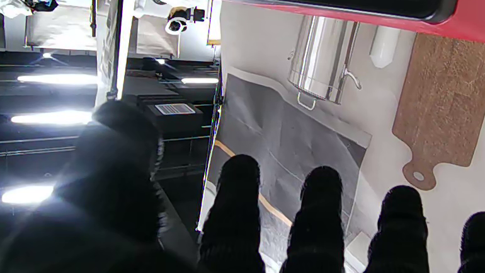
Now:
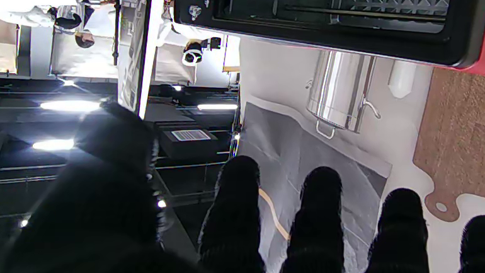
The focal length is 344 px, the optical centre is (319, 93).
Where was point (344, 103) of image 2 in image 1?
[326, 73]
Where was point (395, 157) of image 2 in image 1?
[374, 128]
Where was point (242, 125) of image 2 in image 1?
[223, 97]
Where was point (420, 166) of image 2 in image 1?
[399, 136]
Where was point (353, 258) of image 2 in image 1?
hidden
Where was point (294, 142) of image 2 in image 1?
[276, 114]
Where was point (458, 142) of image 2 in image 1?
[437, 112]
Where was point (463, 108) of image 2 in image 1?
[443, 78]
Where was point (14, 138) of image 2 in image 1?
out of view
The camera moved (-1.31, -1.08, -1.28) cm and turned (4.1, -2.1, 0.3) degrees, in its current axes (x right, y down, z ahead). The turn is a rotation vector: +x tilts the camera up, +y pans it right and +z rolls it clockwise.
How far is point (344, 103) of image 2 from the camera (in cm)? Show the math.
Same point in image 1: (326, 73)
Lens distortion: small
Without the rotation = (326, 73) rotated by (-4.1, 2.1, -0.3) degrees = (339, 98)
Shift in x = 339 - 344 = -5 px, too small to triangulate
Depth: about 74.3 cm
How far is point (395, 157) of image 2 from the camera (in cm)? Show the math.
Same point in image 1: (374, 128)
Lens distortion: small
Without the rotation = (374, 128) rotated by (-4.1, 2.1, -0.3) degrees = (388, 153)
Shift in x = 388 - 395 = -7 px, too small to triangulate
Depth: about 64.1 cm
